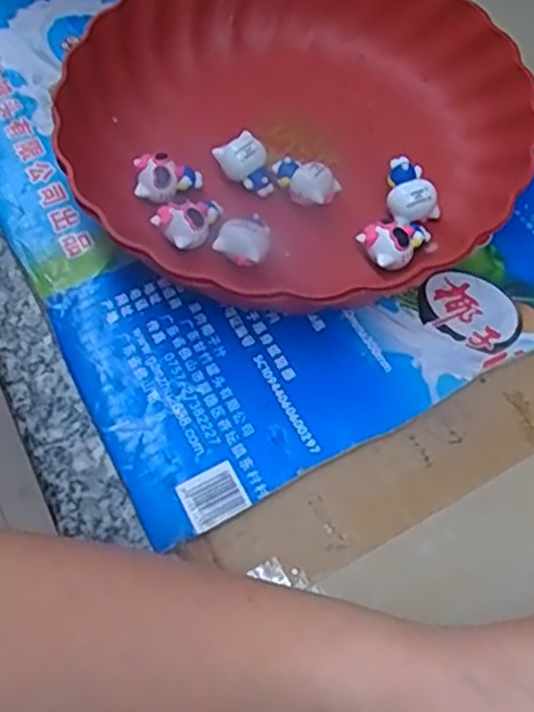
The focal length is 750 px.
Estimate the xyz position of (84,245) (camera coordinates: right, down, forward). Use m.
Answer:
(-0.098, -0.060, 0.400)

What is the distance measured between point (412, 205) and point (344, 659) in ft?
0.736

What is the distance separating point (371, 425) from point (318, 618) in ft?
0.344

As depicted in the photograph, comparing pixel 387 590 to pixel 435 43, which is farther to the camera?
pixel 435 43

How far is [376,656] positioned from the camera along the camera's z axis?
25.3 centimetres

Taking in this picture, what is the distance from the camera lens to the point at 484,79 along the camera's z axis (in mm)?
402

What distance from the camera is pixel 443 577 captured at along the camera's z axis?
31.8 centimetres

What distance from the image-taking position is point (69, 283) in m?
0.389

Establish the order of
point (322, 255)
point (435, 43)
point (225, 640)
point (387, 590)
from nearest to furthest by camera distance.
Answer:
point (225, 640) → point (387, 590) → point (322, 255) → point (435, 43)

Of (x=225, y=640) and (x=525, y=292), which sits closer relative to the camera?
(x=225, y=640)

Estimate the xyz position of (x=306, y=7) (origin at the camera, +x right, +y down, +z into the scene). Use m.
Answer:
(0.025, -0.220, 0.456)

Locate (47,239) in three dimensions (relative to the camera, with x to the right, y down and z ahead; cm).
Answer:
(-11.8, -6.3, 40.2)

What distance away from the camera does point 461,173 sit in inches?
15.82

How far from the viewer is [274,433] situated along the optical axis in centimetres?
34.7

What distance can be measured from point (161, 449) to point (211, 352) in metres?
0.055

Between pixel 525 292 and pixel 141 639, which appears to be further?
pixel 525 292

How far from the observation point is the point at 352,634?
0.260 metres

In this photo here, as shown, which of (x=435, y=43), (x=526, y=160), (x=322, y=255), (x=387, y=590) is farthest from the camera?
(x=435, y=43)

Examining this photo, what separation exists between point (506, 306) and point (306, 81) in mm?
194

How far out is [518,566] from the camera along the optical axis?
12.54 inches

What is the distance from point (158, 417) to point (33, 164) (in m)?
0.179

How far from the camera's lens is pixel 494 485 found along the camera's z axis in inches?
13.23

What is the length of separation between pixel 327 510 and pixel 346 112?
0.246 m
